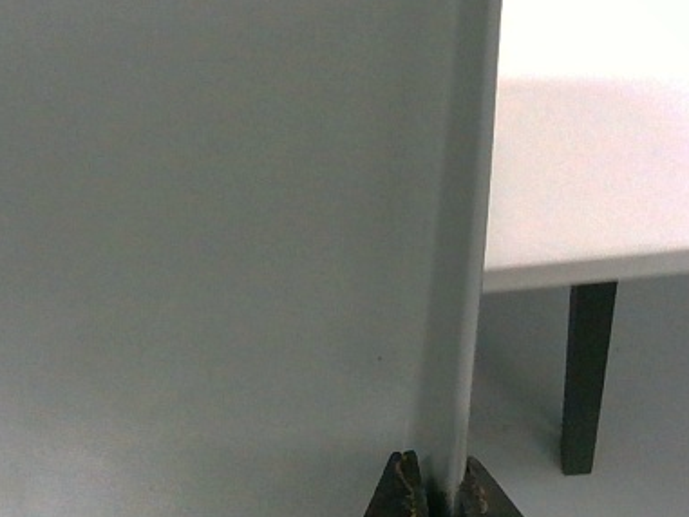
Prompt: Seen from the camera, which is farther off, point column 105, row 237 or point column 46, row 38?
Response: point column 46, row 38

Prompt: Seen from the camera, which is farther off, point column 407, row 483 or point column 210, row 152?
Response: point column 210, row 152

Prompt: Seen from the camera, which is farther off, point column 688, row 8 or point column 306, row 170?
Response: point column 688, row 8

